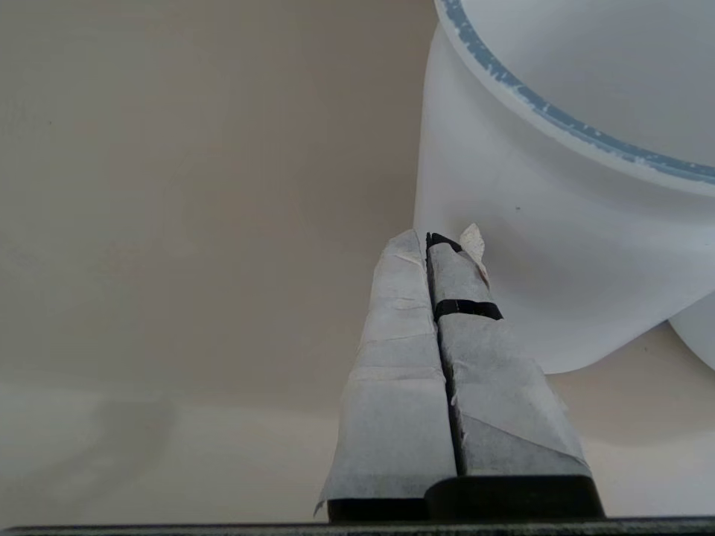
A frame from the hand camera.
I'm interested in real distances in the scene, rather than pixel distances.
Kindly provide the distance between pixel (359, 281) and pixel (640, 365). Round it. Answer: They're about 5 inches apart.
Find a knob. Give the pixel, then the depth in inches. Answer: I can't find the knob in this picture.
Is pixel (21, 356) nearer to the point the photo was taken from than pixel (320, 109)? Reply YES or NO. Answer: YES.
